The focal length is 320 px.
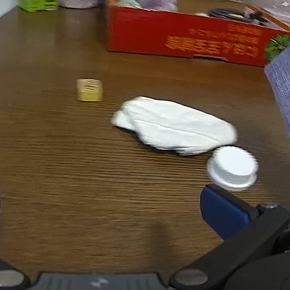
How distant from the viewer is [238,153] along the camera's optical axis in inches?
10.28

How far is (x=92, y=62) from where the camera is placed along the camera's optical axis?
0.417m

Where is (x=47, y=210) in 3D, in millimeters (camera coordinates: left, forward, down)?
(66, 205, 46)

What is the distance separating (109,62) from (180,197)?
255 millimetres

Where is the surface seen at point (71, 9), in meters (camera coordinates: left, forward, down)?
(0.161, 0.652, -0.307)

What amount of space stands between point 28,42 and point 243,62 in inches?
13.85

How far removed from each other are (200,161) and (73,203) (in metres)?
0.118

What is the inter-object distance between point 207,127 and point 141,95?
0.317 feet

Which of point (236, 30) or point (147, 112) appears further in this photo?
point (236, 30)

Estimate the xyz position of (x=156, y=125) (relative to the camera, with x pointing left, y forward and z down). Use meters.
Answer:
(-0.010, 0.284, -0.018)

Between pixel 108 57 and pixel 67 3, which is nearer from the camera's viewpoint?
pixel 108 57

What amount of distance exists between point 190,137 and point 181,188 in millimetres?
53

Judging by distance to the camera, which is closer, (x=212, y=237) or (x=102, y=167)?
(x=212, y=237)

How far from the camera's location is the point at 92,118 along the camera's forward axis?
302mm

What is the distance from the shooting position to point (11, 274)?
0.200ft

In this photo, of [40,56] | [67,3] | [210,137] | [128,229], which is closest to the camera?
[128,229]

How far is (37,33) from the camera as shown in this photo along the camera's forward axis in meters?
0.492

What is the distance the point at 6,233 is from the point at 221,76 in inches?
14.11

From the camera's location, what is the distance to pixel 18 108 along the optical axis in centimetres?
29.8

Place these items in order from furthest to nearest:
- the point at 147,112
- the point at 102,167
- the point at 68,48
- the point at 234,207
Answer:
the point at 68,48
the point at 147,112
the point at 102,167
the point at 234,207

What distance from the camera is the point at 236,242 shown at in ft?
0.262

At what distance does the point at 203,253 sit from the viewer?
19.7 cm

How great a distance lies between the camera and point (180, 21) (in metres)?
0.434
